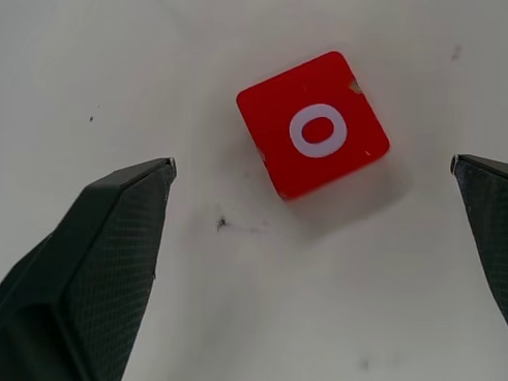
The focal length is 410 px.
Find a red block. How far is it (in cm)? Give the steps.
Location: (315, 128)
Edge pixels: (258, 149), (365, 100)
Span in the image = sqrt((365 - 258)**2 + (149 - 100)**2) = 118 px
Actual span ~ 3.2 cm
Distance = focal length * actual span / span in the image = 410 * 3.2 / 118 = 11.1 cm
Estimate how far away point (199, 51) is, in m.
0.138
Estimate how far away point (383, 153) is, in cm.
11.0
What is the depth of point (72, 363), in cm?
6.0
